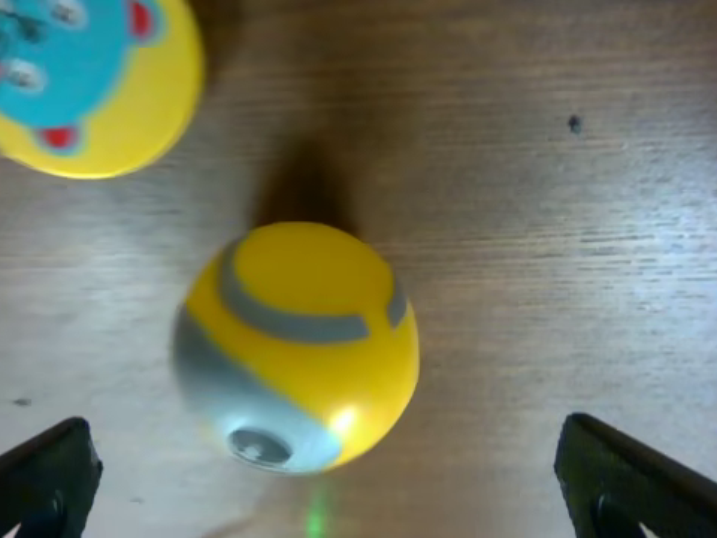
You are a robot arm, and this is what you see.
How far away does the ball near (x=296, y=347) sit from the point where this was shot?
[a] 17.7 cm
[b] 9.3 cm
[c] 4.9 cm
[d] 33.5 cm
b
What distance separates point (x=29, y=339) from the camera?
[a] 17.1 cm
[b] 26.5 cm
a
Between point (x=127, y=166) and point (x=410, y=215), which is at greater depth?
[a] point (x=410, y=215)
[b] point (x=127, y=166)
a
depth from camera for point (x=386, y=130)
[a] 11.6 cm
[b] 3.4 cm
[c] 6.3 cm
a
